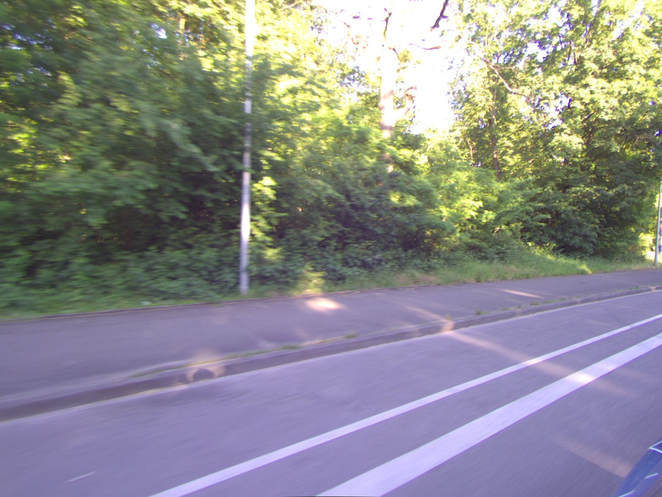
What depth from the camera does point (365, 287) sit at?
1132cm

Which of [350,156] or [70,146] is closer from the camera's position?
[70,146]

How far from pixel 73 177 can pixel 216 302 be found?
342 cm

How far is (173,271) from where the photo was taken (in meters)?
9.07

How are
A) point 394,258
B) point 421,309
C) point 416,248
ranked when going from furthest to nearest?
point 416,248 → point 394,258 → point 421,309

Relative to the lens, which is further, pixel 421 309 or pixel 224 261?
pixel 224 261

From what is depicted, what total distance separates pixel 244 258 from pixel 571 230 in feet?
70.5

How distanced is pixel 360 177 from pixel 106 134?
7084mm

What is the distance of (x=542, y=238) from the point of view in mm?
25222

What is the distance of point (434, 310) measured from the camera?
343 inches

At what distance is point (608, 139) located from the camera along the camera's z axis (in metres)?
23.2

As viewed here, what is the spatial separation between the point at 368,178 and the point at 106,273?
7494mm

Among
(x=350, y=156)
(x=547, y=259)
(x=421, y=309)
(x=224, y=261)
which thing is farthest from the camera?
(x=547, y=259)

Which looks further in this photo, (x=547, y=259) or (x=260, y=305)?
(x=547, y=259)

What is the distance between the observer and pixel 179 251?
29.5ft

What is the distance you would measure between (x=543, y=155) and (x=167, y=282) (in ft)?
81.2

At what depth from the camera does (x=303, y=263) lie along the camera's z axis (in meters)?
11.5

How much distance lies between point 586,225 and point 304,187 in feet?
66.9

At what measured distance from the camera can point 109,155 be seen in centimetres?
887

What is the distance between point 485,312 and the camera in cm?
865

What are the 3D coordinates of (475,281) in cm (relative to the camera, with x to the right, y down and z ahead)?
(497, 110, 1409)

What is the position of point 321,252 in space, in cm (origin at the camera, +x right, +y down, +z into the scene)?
(-28, 12, 1204)

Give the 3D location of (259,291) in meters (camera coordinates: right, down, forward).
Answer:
(-1.65, 0.96, 9.54)
